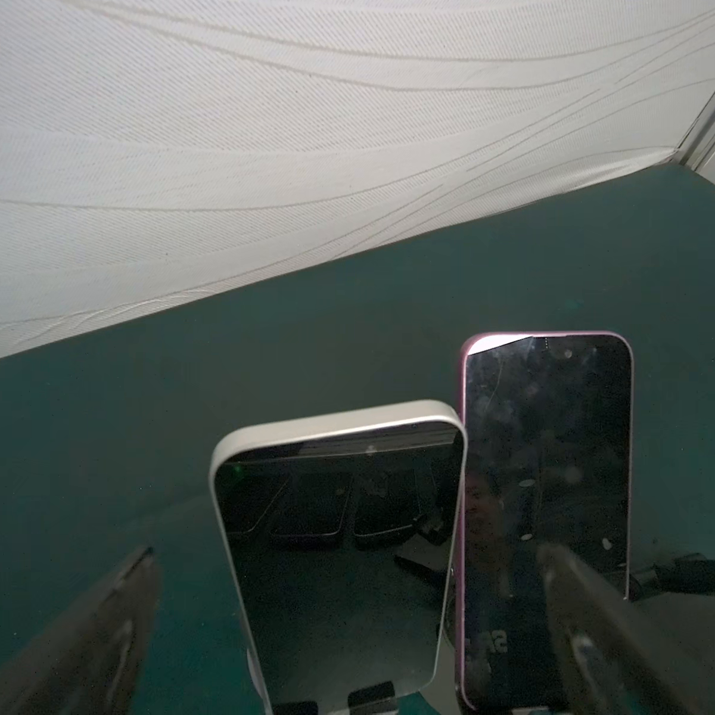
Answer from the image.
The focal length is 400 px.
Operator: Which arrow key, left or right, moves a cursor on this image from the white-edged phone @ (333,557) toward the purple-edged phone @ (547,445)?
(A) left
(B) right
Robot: (B) right
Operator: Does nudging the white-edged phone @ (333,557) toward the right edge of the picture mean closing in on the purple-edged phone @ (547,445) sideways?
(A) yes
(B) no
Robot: (A) yes
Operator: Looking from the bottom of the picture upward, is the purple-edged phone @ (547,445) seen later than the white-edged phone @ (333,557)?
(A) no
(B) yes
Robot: (B) yes
